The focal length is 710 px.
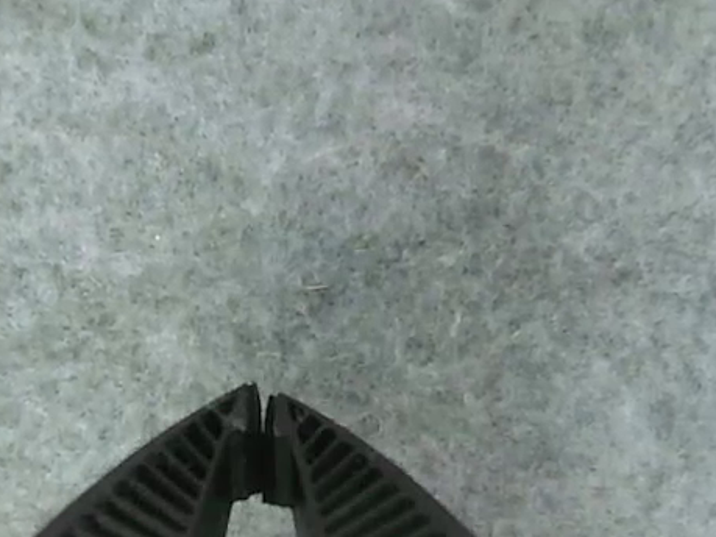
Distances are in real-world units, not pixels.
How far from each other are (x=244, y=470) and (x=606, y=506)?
0.088 m

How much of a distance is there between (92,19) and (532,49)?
0.315 feet

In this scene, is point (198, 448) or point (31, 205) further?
point (31, 205)

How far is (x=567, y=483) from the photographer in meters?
0.159

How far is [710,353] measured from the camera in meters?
0.165

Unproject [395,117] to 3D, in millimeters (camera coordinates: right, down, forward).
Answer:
(8, -33, 158)

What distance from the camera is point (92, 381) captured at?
14.7cm

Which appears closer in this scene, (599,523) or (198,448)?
(198,448)

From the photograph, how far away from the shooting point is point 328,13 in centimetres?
15.7

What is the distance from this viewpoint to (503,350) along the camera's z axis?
0.159 m

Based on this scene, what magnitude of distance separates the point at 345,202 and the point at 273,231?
1.7cm

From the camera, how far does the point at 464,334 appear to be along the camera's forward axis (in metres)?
0.158

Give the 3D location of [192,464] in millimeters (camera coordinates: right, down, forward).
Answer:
(-26, 31, 109)

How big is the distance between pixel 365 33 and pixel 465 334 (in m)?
0.069

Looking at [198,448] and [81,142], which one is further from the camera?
[81,142]

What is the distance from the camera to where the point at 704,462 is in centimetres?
16.4

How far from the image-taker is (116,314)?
0.148 meters

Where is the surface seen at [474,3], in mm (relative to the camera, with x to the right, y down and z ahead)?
(25, -58, 161)

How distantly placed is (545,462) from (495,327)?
32 mm

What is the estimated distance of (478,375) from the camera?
158 millimetres

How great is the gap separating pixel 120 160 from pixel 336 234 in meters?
0.049
